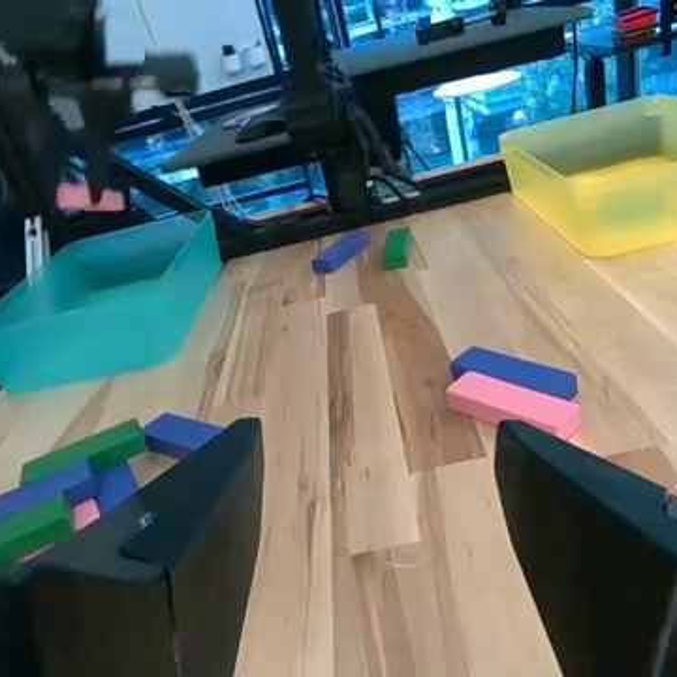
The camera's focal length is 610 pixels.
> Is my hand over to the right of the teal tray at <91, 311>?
yes
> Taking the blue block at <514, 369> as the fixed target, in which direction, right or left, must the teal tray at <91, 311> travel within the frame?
right
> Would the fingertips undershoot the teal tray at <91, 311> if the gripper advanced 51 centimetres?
no
